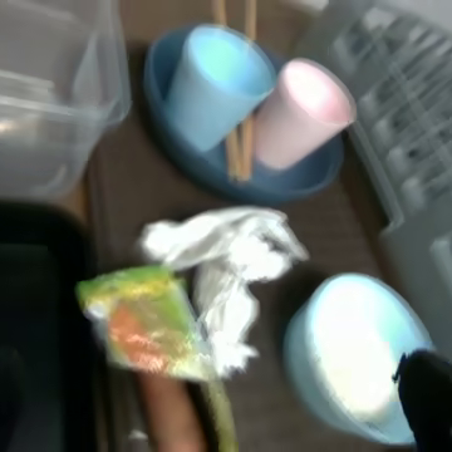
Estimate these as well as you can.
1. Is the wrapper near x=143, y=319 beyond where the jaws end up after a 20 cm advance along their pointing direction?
no
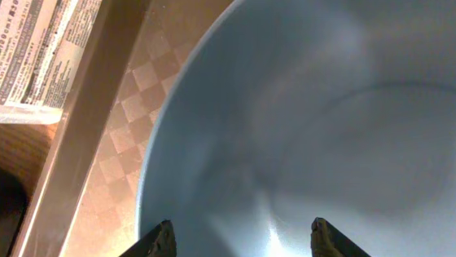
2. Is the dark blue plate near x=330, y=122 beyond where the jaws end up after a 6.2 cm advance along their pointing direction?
no
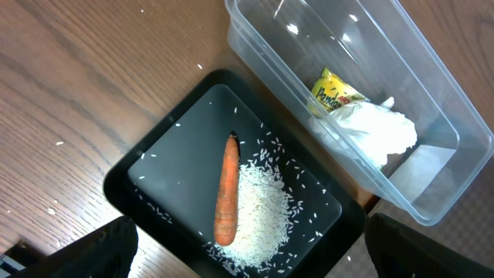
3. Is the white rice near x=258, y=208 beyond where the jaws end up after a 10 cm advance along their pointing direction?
yes
